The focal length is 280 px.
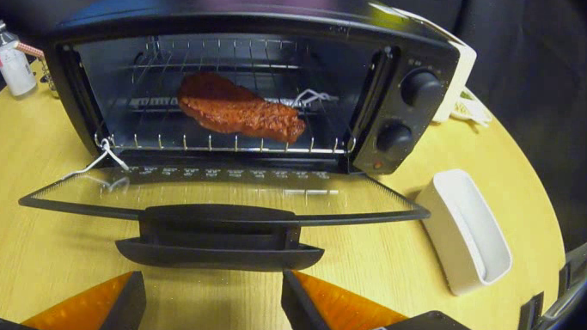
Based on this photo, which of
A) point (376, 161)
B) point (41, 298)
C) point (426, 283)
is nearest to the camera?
point (41, 298)

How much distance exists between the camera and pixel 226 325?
0.180 m

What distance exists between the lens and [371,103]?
0.773ft

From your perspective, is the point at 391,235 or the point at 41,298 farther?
the point at 391,235

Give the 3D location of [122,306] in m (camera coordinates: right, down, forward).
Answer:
(-0.067, 0.071, 0.089)

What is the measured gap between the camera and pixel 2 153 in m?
0.252

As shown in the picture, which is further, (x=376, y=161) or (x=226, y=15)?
(x=376, y=161)

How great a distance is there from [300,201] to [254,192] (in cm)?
4.7

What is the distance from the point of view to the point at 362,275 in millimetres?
232

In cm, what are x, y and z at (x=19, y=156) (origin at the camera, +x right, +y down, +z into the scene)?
(-37.6, -1.3, 25.4)

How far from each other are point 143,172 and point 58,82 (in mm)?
141

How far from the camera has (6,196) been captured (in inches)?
8.13

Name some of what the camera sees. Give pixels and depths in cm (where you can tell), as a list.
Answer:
- thin white string [107,148]
- white tray [466,241]
- wire rack [217,139]
- small white bottle [12,62]: 27.6 cm
- toaster oven [253,92]
- door handle [217,241]

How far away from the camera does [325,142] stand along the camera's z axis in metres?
0.297

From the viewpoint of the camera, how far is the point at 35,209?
0.207m

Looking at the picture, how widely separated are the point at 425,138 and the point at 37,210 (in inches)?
21.28

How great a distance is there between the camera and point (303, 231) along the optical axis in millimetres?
258
